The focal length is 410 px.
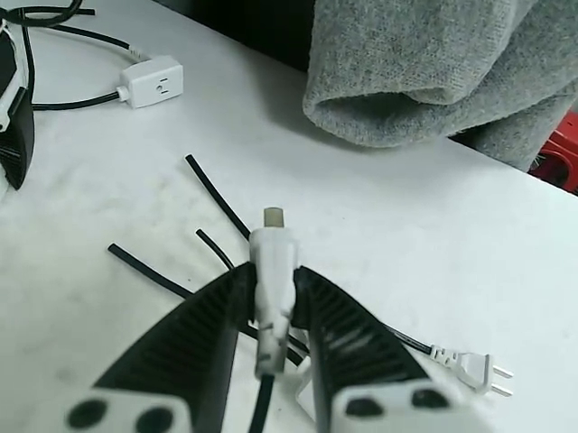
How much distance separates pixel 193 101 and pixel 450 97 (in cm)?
22.2

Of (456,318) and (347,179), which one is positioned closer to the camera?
(456,318)

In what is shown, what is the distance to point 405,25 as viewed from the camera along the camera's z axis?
0.278 metres

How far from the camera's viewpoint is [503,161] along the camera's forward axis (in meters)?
0.444

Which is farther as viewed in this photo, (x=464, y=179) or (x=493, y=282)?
(x=464, y=179)

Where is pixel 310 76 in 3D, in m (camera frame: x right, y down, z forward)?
(0.021, -0.110, 0.331)

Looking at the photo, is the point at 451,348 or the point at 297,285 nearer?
the point at 297,285

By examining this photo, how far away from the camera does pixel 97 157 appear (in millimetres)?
307

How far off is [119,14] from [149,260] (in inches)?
12.94

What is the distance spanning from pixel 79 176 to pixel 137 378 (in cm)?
24.5

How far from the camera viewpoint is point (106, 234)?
26.6 cm

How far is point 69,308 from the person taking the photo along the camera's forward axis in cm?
22.9

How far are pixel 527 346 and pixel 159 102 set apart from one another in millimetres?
355

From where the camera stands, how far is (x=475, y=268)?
1.098ft

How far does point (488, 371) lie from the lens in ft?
0.856

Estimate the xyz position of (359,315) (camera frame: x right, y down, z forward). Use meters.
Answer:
(0.020, 0.027, 0.108)

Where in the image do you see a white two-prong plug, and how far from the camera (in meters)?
[271,248], 0.135 meters

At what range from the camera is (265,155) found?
0.360m
